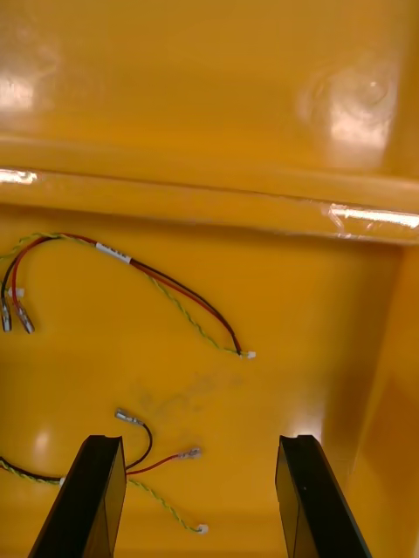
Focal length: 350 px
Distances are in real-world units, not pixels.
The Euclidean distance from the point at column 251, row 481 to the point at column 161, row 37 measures 31.4 cm.
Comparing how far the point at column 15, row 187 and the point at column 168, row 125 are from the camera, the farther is the point at column 168, row 125.
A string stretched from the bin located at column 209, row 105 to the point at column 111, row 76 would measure 6.0 cm.
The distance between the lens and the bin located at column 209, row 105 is 20.7 cm.
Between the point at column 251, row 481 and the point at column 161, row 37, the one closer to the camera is the point at column 161, row 37.
